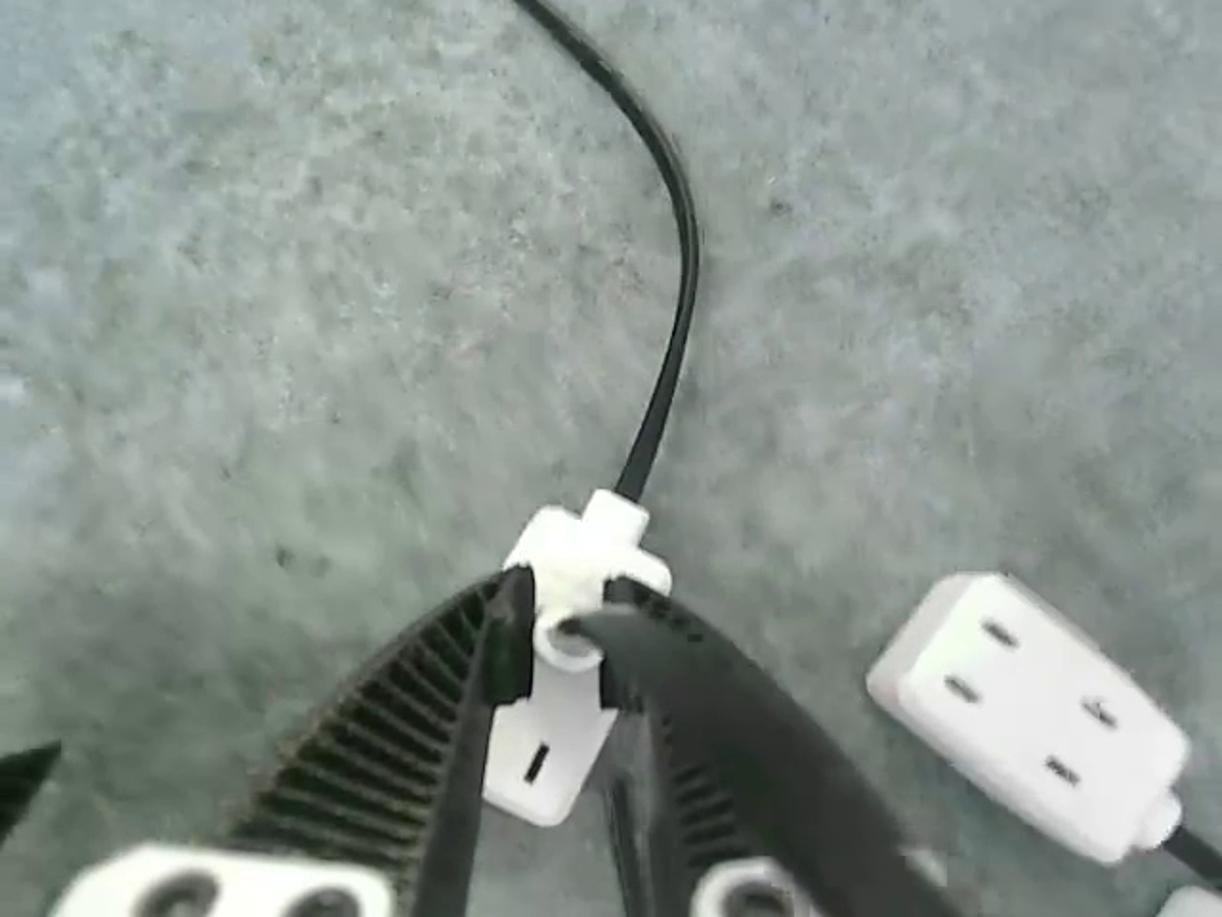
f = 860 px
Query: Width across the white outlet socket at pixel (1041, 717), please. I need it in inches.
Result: 1.3 inches.
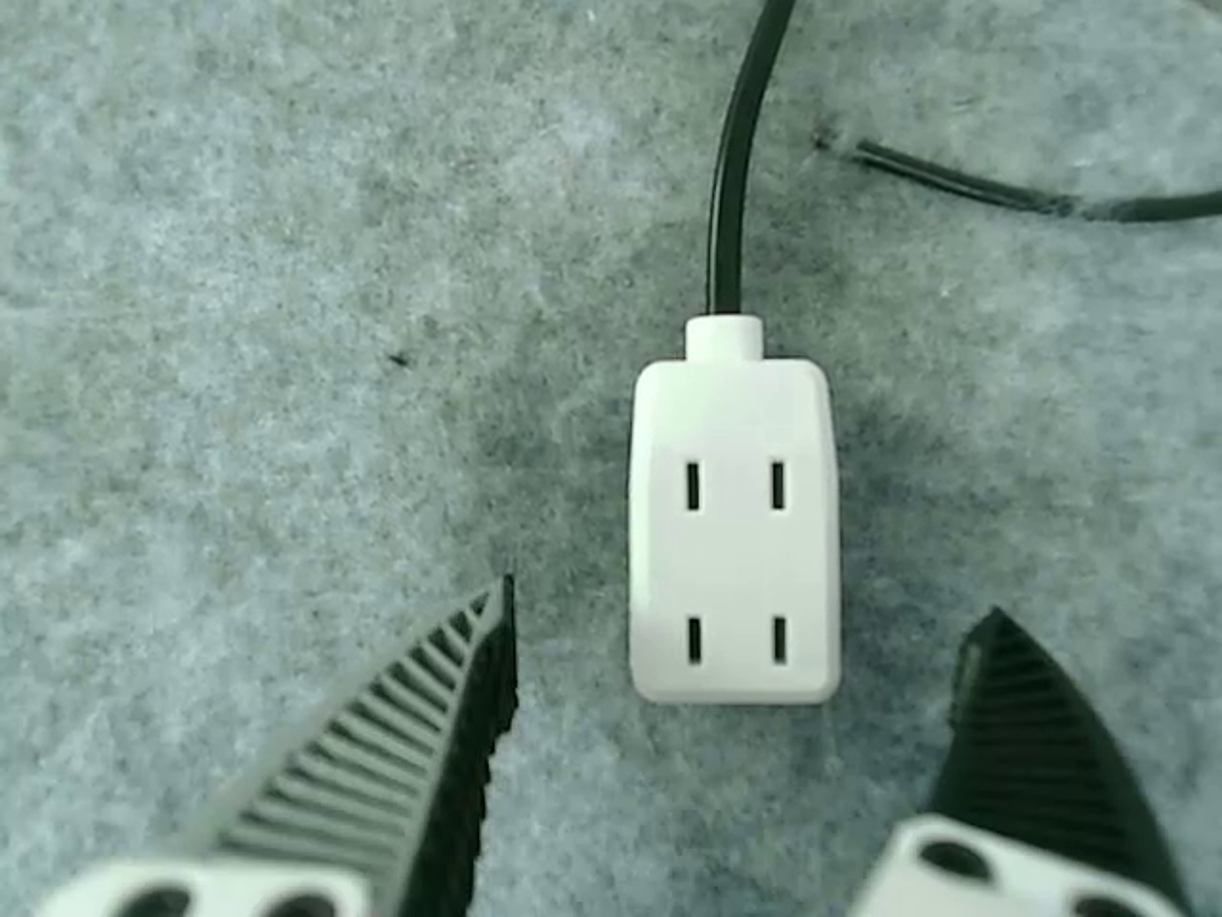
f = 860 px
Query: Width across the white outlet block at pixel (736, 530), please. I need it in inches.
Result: 1.1 inches.
